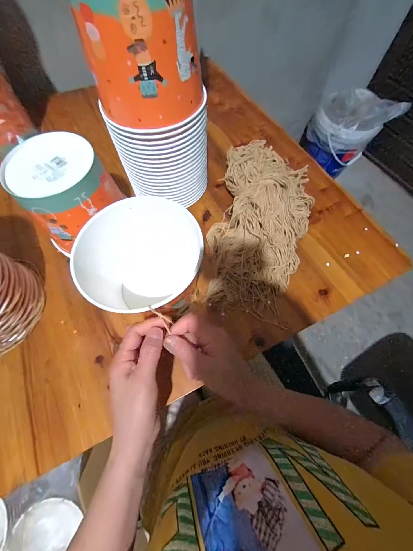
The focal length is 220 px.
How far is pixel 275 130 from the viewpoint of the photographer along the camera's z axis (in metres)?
0.560

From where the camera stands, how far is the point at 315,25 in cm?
102.9

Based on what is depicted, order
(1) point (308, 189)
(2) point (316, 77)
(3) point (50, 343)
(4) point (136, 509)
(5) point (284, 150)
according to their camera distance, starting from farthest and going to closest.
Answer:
(2) point (316, 77), (5) point (284, 150), (1) point (308, 189), (3) point (50, 343), (4) point (136, 509)

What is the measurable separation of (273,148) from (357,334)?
955 mm

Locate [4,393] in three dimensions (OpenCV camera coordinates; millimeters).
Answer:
(-311, 181, 340)

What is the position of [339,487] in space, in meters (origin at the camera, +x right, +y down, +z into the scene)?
(0.118, 0.188, 0.196)

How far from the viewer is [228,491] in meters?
0.222

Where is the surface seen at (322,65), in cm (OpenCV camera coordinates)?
(56.3, -102.3, 107.6)

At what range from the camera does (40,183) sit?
1.035 ft

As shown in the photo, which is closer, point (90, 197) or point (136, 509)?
point (136, 509)

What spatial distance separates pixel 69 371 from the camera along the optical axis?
35.3 centimetres

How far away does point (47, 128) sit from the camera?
0.573m

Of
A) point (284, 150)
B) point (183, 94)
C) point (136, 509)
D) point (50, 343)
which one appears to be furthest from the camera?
point (284, 150)

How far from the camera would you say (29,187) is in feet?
1.020

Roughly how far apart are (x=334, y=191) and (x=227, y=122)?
12.95 inches

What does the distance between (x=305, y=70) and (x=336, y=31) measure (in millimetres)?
172

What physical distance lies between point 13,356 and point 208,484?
1.153 feet

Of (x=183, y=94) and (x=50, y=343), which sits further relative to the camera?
(x=50, y=343)

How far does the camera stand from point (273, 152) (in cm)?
50.9

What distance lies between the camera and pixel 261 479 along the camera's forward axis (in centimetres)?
22.2

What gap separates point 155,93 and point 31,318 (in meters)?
0.394

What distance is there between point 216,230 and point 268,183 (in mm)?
127

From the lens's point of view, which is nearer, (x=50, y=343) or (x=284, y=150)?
(x=50, y=343)
